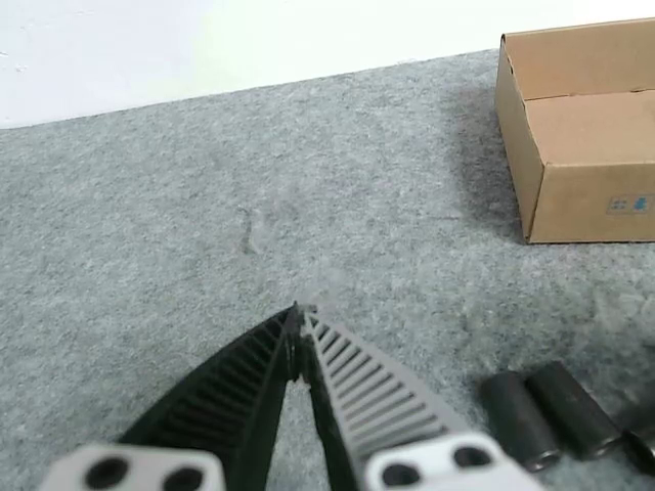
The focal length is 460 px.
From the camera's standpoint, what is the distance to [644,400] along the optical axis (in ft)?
0.60

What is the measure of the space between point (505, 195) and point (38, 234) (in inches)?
12.68

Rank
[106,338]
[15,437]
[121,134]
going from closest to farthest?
[15,437], [106,338], [121,134]

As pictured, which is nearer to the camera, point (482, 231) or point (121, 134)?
point (482, 231)

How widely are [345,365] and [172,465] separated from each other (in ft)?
0.15

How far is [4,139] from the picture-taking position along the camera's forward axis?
0.46 m

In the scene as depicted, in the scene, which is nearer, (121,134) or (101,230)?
(101,230)

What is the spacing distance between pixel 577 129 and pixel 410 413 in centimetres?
28.8

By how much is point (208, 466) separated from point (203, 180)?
0.985 feet

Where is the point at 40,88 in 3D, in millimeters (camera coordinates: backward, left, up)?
(-445, 276, 154)

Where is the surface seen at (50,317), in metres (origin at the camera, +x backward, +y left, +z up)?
(-0.275, 0.164, -0.041)

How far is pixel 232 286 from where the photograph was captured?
0.871 feet

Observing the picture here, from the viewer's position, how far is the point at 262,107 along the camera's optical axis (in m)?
0.41

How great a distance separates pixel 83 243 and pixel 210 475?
0.29 meters

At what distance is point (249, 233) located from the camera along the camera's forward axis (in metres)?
0.30

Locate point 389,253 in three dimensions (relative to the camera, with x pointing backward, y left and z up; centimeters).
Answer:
(-26.2, -3.5, -0.3)

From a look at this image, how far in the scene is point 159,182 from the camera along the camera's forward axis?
356mm

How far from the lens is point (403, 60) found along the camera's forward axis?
0.42m

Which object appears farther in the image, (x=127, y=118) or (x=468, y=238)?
(x=127, y=118)

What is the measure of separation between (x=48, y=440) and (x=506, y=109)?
31.6 centimetres

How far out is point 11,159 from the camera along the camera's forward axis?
1.397 ft

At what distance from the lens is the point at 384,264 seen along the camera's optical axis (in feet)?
0.84

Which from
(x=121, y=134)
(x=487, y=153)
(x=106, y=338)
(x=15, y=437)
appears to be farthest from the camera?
(x=121, y=134)
